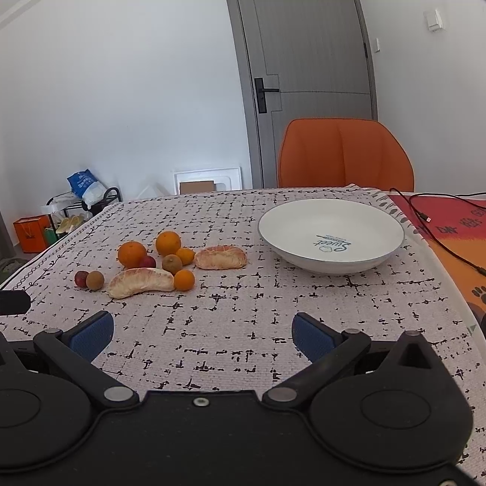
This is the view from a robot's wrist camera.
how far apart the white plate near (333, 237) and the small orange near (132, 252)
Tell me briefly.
I'd say 0.293 meters.
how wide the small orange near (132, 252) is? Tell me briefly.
My estimate is 0.040 meters.
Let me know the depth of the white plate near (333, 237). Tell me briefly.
Roughly 0.381 meters from the viewpoint.
